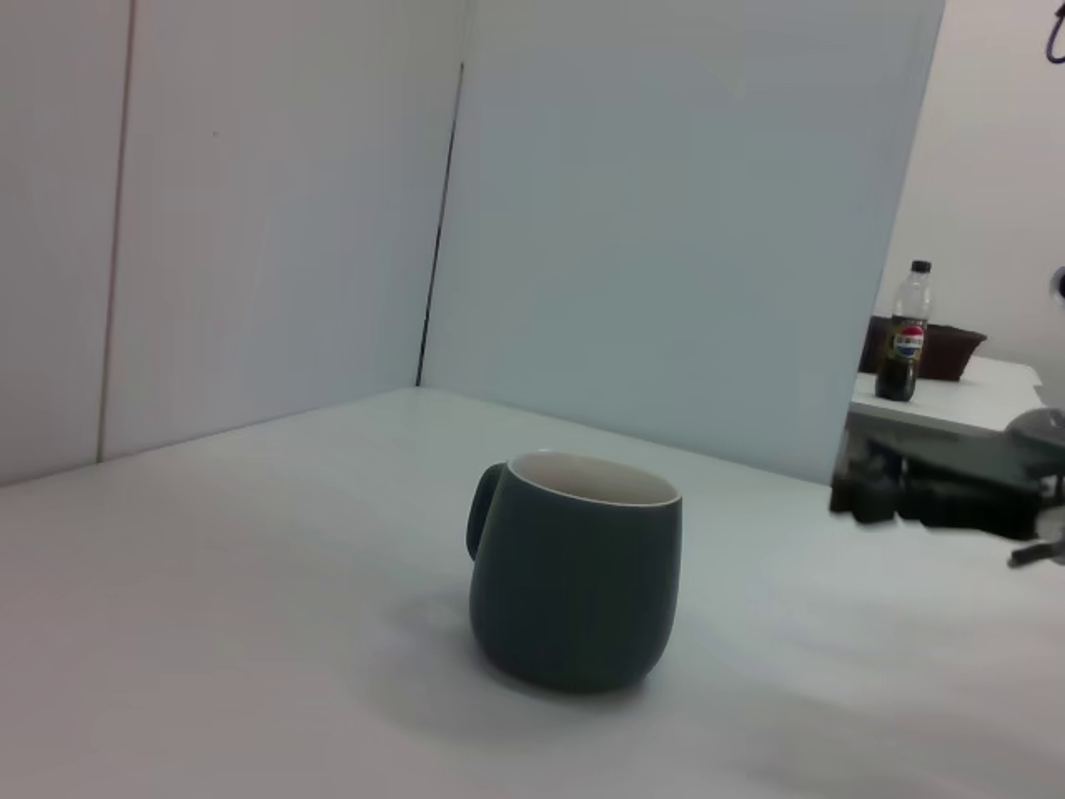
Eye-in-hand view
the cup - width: 0.093 m
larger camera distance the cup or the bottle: The bottle
